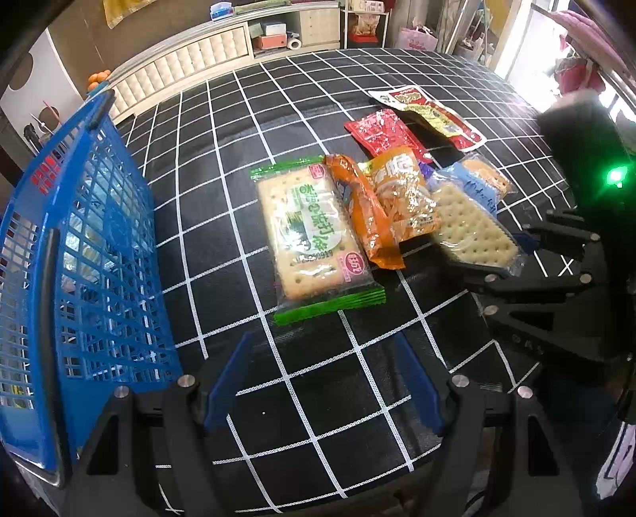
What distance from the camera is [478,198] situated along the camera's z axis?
0.17m

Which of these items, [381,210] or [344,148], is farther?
[344,148]

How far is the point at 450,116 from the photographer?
0.748 feet

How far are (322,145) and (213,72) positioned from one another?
1.48 meters

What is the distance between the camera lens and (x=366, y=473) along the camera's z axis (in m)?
0.12

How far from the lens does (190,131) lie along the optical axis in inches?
9.77

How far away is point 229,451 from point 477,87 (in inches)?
24.81

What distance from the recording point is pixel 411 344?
0.09 metres

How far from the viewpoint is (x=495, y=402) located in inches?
2.32

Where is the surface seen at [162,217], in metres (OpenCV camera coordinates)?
(-0.156, -0.048, 0.198)

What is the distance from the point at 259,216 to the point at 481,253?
173 mm

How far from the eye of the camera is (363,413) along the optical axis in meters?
0.14

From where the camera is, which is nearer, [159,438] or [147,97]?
[159,438]

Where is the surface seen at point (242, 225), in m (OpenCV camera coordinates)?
(-0.065, -0.034, 0.191)

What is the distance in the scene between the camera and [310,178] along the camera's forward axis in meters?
0.18

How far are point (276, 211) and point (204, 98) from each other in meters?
0.30

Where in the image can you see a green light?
(615, 175)

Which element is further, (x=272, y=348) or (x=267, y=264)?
(x=267, y=264)
